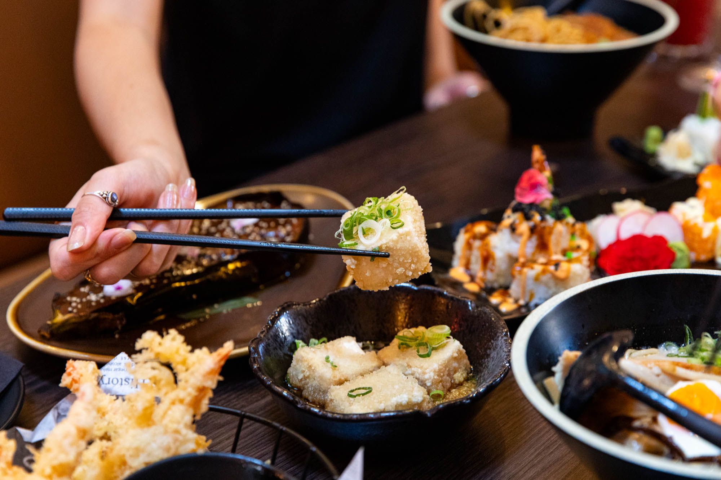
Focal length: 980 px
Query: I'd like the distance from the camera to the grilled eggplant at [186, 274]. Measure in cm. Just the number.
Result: 65.5
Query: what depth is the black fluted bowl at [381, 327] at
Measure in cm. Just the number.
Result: 60.0
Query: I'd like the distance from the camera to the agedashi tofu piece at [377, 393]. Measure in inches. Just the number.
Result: 20.5
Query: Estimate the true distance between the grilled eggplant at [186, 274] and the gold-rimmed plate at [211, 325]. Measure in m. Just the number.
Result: 0.042
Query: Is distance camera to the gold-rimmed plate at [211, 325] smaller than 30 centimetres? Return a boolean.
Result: false
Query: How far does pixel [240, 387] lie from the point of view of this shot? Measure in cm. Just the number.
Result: 58.8
